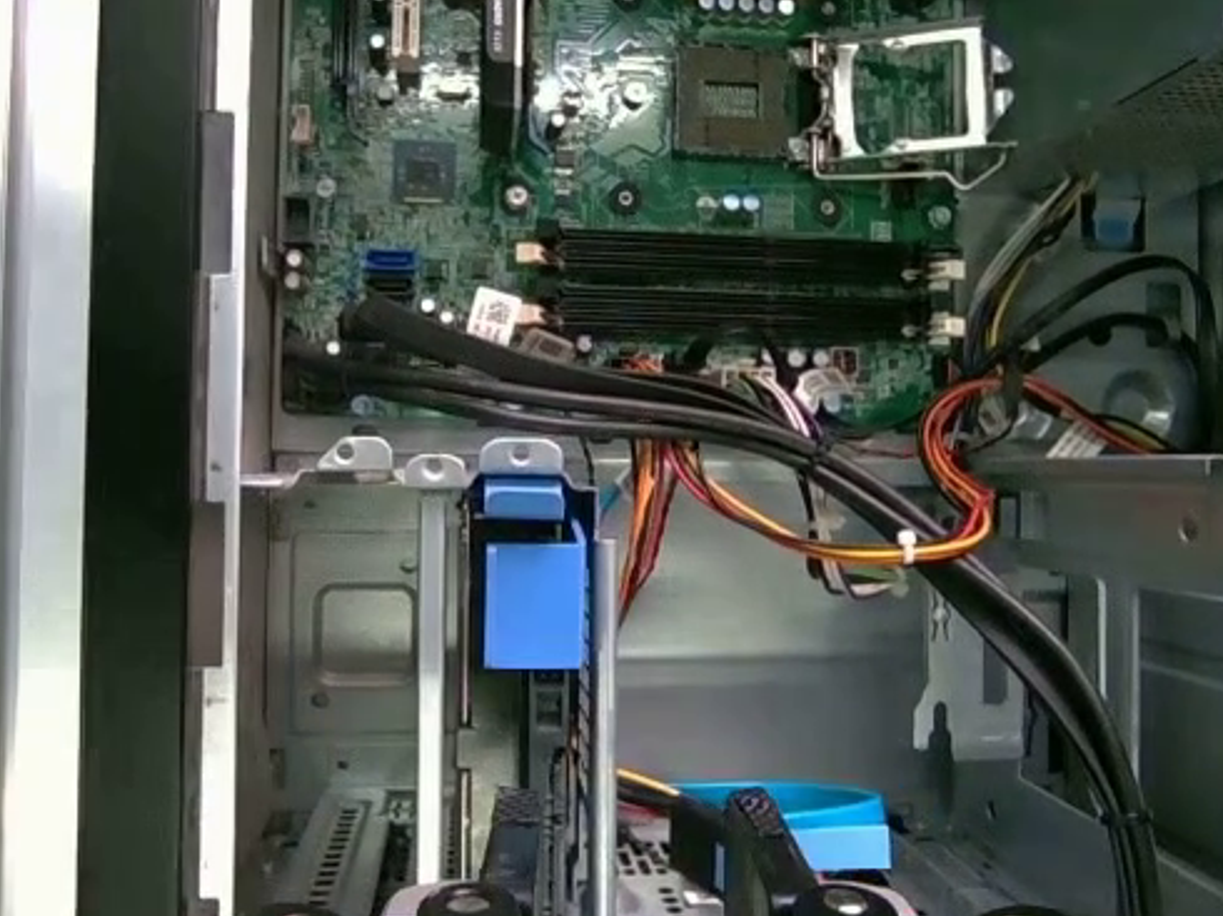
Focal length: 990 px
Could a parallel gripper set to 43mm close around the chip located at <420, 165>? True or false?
true

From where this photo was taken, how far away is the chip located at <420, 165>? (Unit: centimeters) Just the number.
34.2

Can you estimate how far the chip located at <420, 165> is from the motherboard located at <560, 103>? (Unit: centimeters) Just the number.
5.5

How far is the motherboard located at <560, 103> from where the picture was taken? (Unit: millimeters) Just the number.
350

